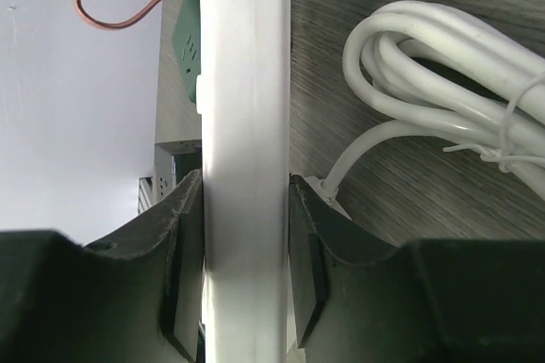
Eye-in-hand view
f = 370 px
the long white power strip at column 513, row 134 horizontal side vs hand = right
